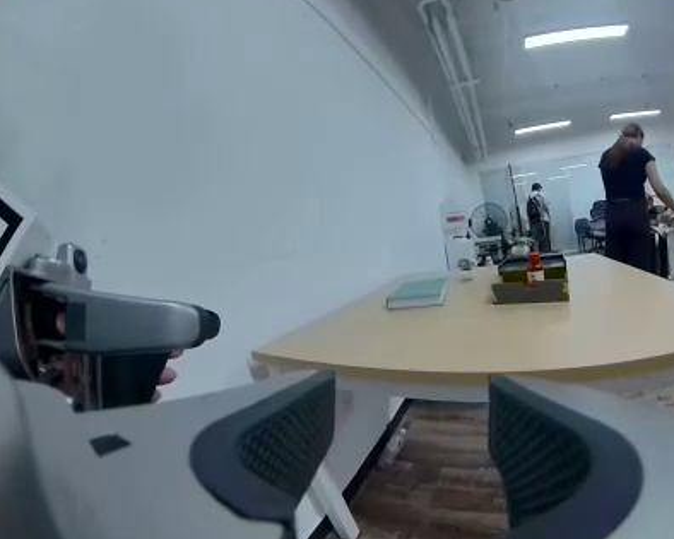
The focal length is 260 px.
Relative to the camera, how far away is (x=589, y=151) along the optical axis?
134.27 inches

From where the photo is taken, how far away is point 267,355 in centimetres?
60.8

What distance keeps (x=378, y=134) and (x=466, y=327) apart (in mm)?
1397

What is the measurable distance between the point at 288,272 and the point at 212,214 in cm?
28.1

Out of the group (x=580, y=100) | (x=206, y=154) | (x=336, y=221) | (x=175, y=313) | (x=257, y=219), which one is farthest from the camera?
(x=580, y=100)

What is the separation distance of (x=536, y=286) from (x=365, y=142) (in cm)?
116.7

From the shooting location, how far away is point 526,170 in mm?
4346

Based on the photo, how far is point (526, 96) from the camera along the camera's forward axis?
3755mm

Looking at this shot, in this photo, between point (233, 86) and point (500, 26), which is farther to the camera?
point (500, 26)

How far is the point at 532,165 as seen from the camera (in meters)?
4.240

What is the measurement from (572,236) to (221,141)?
20.528 ft

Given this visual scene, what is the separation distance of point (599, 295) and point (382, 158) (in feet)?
4.521

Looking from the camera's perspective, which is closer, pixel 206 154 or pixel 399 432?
pixel 206 154

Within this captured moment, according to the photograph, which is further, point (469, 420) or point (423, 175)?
point (423, 175)

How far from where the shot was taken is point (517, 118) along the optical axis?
13.987 ft

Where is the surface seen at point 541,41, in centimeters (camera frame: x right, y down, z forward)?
(194.7, -238.7, 150.5)

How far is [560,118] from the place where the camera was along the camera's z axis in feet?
12.006

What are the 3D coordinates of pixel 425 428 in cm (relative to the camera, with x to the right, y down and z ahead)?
(41.3, 84.0, 118.4)

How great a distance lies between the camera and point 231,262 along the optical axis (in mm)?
669

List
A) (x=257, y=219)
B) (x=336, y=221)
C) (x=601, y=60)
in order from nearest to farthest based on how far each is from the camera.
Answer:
(x=257, y=219), (x=336, y=221), (x=601, y=60)

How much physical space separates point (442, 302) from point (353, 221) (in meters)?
0.593

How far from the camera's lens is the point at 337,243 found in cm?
104.0

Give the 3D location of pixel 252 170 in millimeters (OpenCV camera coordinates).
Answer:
(-256, -282, 735)
